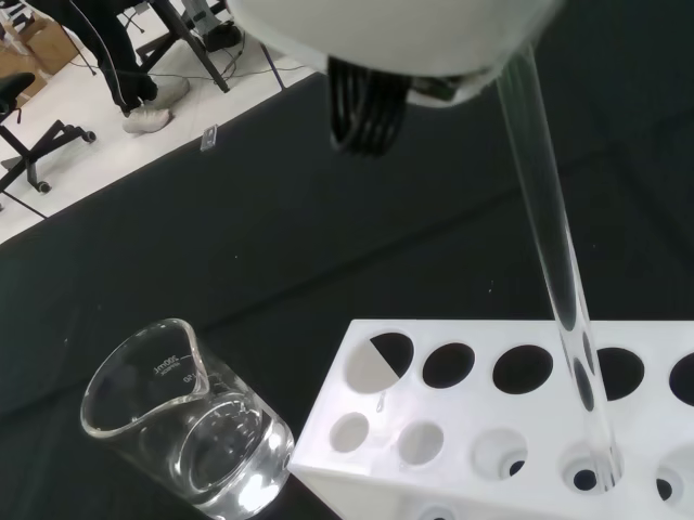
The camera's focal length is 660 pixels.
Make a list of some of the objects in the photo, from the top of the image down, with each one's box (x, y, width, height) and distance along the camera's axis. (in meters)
- cardboard box: [3, 15, 75, 60], 5.050 m
- cardboard box: [0, 43, 47, 64], 4.993 m
- black office chair: [0, 73, 97, 120], 3.663 m
- clear glass beaker: [80, 318, 214, 202], 0.367 m
- white test tube rack: [290, 321, 404, 199], 0.239 m

